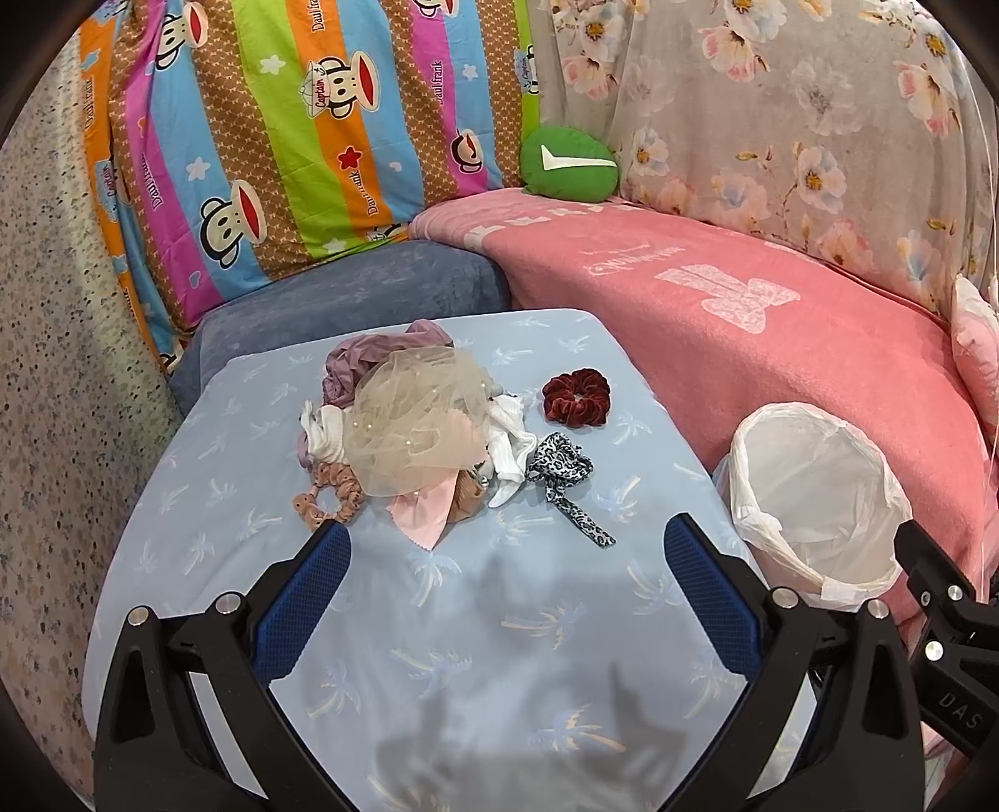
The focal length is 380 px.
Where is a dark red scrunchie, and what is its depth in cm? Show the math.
Pixel: (580, 390)
Edge pixels: (543, 402), (609, 395)
Size in pixels = √((609 − 543)² + (402 − 395)²) = 66 px
Real size ≈ 7.1 cm
Distance from the camera = focal length × real size ÷ size in pixels = 380 × 7.1 ÷ 66 = 40.9 cm
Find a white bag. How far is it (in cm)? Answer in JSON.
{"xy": [816, 500], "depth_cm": 38.5}
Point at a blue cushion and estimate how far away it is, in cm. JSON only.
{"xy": [397, 283], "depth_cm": 80.0}
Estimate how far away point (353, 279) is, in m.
0.854
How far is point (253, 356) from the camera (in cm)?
57.3
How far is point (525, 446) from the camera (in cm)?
35.1
